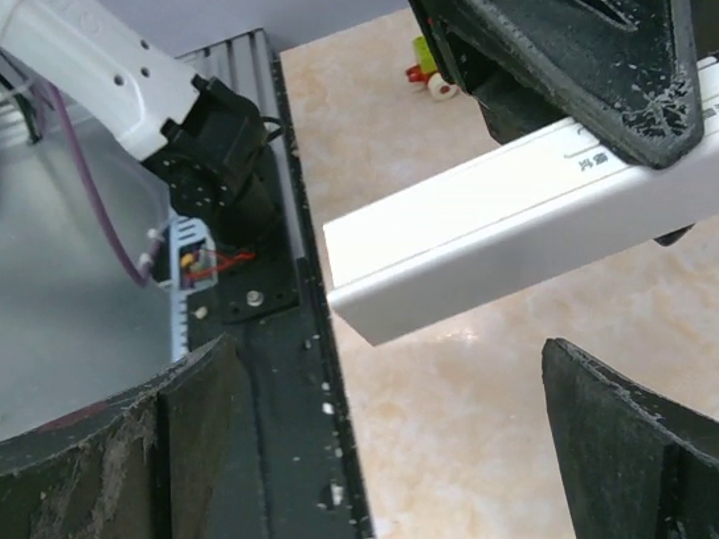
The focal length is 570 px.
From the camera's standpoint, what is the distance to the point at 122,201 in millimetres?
623

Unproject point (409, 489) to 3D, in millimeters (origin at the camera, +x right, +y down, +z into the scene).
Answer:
(35, 152, 393)

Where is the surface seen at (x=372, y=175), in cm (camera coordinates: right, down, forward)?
(1.4, -9.0, 55.2)

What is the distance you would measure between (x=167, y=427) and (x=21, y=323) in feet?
1.785

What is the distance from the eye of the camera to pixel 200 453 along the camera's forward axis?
124 millimetres

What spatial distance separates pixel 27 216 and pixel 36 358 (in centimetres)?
19.1

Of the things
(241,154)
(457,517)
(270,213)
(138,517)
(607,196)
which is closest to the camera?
(138,517)

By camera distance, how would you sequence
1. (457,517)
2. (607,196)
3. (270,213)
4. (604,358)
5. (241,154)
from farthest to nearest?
1. (270,213)
2. (241,154)
3. (604,358)
4. (457,517)
5. (607,196)

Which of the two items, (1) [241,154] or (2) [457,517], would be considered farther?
(1) [241,154]

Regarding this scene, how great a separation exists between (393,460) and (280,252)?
213 mm

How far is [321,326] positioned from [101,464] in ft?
1.308

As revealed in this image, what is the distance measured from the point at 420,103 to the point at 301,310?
9.85 inches

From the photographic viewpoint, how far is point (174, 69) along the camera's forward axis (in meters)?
0.414

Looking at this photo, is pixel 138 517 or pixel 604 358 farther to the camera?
pixel 604 358

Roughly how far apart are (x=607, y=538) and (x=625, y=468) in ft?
0.059

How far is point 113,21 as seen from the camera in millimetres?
393

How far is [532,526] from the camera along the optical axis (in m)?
0.358

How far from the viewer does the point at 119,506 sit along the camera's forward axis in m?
0.089

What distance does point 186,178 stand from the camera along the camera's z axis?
430 mm

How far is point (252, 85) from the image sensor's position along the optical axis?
2.197 ft

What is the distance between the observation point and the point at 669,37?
119 mm

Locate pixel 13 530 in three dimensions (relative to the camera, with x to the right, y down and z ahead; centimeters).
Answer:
(-3.8, 2.9, 6.6)

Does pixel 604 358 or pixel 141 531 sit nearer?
pixel 141 531
